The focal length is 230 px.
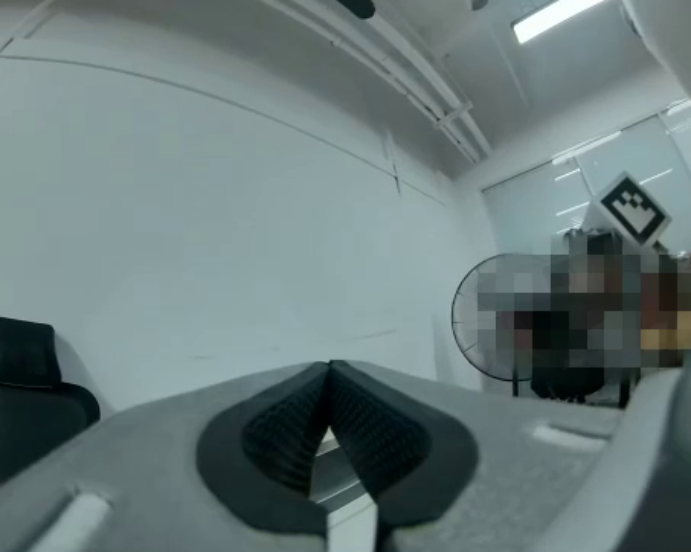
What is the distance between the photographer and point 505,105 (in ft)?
7.212

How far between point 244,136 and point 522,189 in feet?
9.265

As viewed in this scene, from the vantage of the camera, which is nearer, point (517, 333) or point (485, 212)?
point (517, 333)

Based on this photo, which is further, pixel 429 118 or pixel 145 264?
pixel 429 118

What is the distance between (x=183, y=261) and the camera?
2.161ft

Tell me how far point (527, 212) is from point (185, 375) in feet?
10.210

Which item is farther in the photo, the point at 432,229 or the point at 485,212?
the point at 485,212

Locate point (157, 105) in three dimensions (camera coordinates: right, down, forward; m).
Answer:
(-0.773, -0.693, 0.627)

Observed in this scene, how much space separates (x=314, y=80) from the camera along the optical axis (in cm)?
135.7

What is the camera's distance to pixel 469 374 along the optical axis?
1847 mm

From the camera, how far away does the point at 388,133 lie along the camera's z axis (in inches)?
71.68

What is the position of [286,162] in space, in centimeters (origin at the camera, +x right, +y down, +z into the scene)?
(-28.9, -55.7, 102.5)

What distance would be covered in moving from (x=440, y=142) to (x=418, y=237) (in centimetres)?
200.6

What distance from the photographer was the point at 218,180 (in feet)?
2.570

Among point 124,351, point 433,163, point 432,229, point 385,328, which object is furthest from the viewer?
point 433,163

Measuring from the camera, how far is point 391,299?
1319mm

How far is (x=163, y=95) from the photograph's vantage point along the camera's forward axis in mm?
646

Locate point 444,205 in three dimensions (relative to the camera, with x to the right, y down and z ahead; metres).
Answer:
(1.024, -0.712, 2.208)

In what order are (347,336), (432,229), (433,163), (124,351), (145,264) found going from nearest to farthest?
(124,351) → (145,264) → (347,336) → (432,229) → (433,163)

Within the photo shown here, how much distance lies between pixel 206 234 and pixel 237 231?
0.117m

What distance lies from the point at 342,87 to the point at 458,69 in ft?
4.940

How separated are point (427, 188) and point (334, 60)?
1.538m

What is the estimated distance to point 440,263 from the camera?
1.845m
